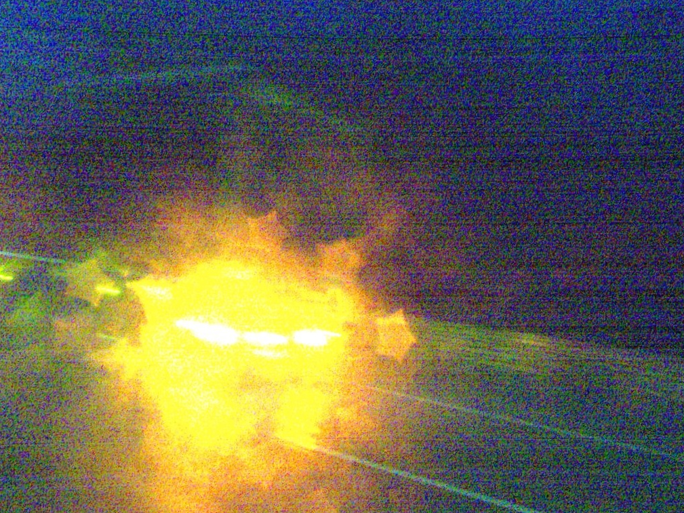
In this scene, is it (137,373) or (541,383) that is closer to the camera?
(137,373)

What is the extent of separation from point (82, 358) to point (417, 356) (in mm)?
8319

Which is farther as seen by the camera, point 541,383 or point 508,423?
point 541,383

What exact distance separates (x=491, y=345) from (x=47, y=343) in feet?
25.3

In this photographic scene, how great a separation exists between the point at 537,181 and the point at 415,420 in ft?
52.1

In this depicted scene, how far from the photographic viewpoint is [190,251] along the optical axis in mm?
8970

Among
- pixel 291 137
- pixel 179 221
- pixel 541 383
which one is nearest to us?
pixel 291 137

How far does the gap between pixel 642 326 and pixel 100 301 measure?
569 inches

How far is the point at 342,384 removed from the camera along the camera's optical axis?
9.37 meters

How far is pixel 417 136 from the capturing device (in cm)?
1006

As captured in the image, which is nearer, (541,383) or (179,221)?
(179,221)

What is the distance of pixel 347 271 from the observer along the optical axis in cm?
931

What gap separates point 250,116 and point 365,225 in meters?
2.12

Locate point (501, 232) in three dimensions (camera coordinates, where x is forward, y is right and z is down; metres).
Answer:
(22.02, 5.37, -0.81)

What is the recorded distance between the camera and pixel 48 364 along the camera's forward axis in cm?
949

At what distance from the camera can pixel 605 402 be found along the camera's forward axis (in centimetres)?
1169

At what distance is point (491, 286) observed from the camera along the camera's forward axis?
71.9 feet

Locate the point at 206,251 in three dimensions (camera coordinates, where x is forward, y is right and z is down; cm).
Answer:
(889, -168, -5)

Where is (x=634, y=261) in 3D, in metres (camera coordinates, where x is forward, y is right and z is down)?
(21.80, 10.01, 0.13)

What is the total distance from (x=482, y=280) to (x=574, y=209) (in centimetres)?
446

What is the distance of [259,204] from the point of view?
8242 mm

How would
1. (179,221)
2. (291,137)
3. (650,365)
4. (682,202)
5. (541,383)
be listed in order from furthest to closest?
(682,202) → (541,383) → (650,365) → (179,221) → (291,137)

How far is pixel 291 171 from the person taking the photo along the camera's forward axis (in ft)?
27.1
